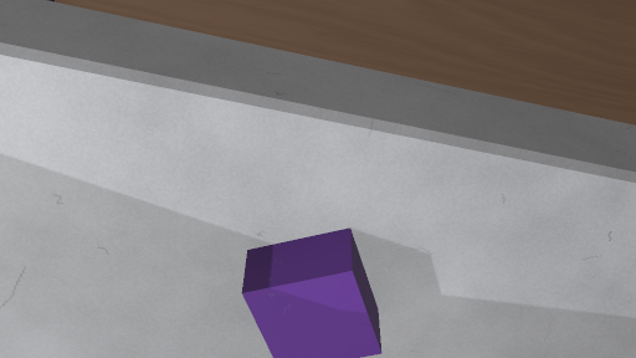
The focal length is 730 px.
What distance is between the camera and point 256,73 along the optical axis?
0.599 ft

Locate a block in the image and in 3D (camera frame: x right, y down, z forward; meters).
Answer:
(312, 301), at (-0.001, 0.032, 0.189)

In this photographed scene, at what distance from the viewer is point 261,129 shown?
0.584 ft

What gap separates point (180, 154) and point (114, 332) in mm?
71

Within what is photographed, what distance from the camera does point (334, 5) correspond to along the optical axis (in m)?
0.985

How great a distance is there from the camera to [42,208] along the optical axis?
0.193m

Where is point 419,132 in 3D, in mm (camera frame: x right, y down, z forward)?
(25, -11, 180)

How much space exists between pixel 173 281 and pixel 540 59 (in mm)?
917

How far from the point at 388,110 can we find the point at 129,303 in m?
0.096

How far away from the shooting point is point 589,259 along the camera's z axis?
0.202 m

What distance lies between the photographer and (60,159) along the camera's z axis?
0.184m

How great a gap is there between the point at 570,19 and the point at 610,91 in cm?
13.8

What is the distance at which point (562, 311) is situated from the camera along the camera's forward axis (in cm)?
21.5

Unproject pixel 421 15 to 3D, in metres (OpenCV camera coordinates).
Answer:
(0.141, -0.223, 0.992)

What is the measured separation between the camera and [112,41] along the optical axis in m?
0.179
